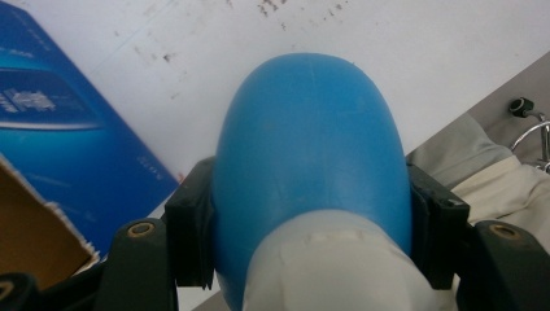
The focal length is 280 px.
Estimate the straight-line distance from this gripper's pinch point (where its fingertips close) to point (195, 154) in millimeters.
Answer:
240

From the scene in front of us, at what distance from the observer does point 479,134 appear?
0.461 meters

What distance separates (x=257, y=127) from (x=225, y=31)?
260 millimetres

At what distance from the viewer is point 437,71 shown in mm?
319

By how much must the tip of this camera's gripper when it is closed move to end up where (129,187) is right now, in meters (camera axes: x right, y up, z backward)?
(-0.141, -0.021, -0.139)

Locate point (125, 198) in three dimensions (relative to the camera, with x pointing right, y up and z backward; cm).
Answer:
(-12.8, -3.7, -23.9)

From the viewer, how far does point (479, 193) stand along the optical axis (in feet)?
1.438

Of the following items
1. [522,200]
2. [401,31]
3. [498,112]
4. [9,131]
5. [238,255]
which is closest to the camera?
[238,255]

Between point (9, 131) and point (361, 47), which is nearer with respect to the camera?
point (9, 131)

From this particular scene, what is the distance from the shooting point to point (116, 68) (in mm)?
309

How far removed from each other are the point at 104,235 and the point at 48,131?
91 millimetres

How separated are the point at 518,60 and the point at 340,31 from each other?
0.208 metres

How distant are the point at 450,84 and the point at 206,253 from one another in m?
0.346

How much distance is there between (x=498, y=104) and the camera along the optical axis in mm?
969

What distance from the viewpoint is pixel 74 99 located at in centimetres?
26.4

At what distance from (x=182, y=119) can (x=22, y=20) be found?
0.577 ft

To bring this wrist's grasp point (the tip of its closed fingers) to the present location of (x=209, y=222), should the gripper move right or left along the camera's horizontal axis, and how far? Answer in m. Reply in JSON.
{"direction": "left", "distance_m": 0.029}

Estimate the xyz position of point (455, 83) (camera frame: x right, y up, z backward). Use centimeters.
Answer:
(20.8, 8.4, -32.3)

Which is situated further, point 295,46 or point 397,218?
point 295,46

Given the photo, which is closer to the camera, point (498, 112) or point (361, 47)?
point (361, 47)

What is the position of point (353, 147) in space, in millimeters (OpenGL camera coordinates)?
(23, 3, -82)

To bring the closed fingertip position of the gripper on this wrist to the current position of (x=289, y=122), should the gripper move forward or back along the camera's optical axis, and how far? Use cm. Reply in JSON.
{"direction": "back", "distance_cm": 3.1}

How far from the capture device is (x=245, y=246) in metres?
0.077

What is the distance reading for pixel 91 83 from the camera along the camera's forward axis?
309 mm

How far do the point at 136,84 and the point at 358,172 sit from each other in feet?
1.001

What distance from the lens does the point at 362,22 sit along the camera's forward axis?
0.307 meters

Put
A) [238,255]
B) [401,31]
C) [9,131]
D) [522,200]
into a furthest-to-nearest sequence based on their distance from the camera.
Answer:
1. [522,200]
2. [401,31]
3. [9,131]
4. [238,255]
